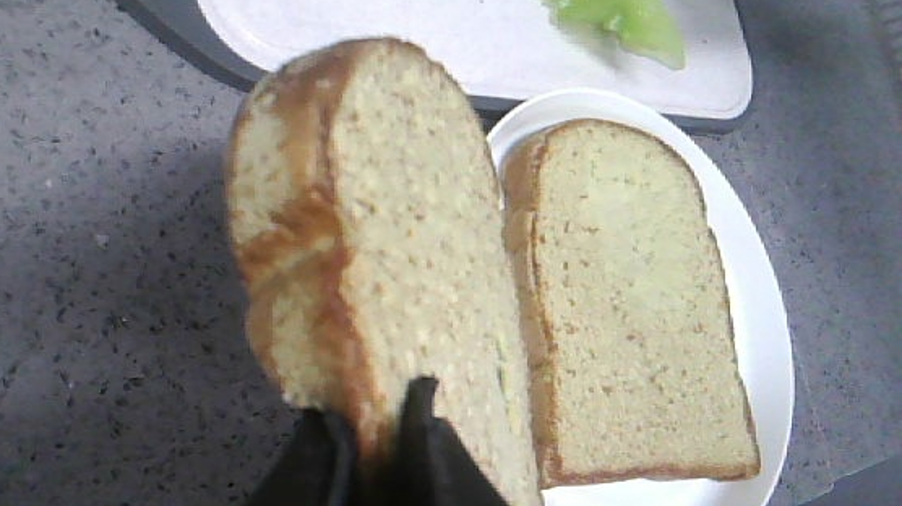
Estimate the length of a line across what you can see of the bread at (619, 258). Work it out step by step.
Physical size ≈ 13.9 cm
Endpoints: (600, 121), (650, 477)
Size in the image = √((650 − 600)² + (477 − 121)²) = 359 px
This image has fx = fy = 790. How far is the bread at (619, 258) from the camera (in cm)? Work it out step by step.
Distance from the camera = focal length × physical size ÷ size in the image = 790 × 13.9 ÷ 359 = 30.6 cm
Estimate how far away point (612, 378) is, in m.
0.28
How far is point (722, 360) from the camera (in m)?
0.32
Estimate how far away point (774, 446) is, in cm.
33.3
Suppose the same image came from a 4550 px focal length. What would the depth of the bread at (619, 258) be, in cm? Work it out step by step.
Distance from the camera = focal length × physical size ÷ size in the image = 4550 × 13.9 ÷ 359 = 176.2 cm
